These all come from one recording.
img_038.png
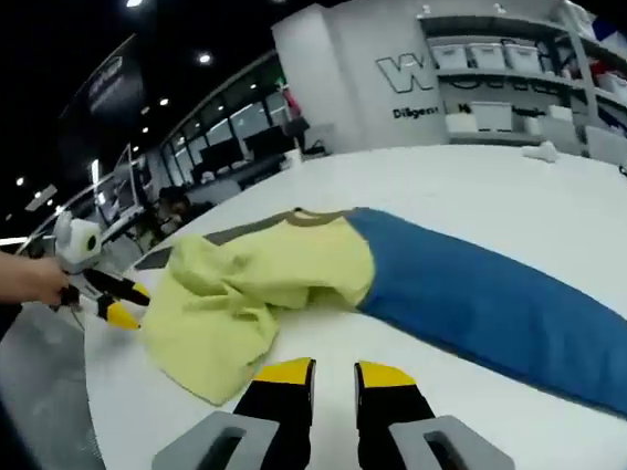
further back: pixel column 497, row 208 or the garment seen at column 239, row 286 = Pixel column 497, row 208.
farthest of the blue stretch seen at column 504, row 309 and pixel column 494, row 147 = Pixel column 494, row 147.
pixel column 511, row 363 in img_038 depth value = 9.0 centimetres.
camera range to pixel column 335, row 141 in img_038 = 222.8 centimetres.
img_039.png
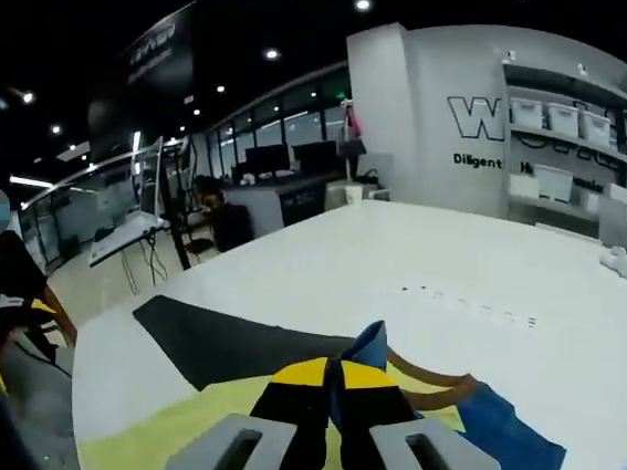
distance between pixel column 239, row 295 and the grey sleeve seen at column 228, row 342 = 12.7 centimetres.
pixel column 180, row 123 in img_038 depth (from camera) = 489.2 centimetres.
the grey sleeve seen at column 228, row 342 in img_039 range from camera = 29.3 centimetres.
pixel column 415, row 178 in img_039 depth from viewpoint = 225.2 centimetres.
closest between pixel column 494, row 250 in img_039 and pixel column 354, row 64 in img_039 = Pixel column 494, row 250 in img_039.
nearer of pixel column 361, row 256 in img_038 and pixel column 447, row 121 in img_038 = Pixel column 361, row 256 in img_038.
